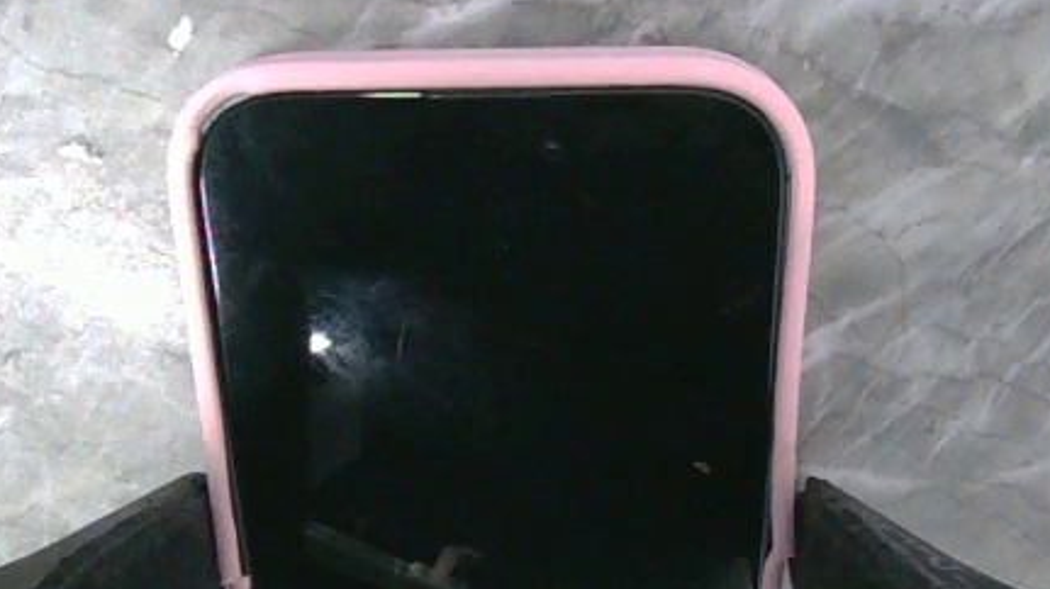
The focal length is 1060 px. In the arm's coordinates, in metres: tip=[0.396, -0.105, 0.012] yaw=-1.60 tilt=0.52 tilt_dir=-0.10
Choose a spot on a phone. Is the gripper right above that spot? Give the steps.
Phone: pixel (493, 412)
Spot straight below the gripper: (504, 492)
Gap right in the picture ~ -0.001 m
Gap up in the picture ~ 0.014 m
Picture right, in the arm's axes = (cos(yaw), sin(yaw)) = (cos(-1.60), sin(-1.60)) = (-0.029, -1.000)
Picture up, in the arm's axes = (-sin(yaw), cos(yaw)) = (1.000, -0.029)
Move = gap right * picture right + gap up * picture up = -0.001 * (-0.029, -1.000) + 0.014 * (1.000, -0.029) = (0.014, 0.001) m
Goal = tip + move = (0.396, -0.105) + (0.014, 0.001) = (0.410, -0.104) m
Distance to move = sqrt(0.014**2 + 0.001**2) = 0.014 m
Lined up (within 0.02 m)? 0.014 < 0.02, so yes
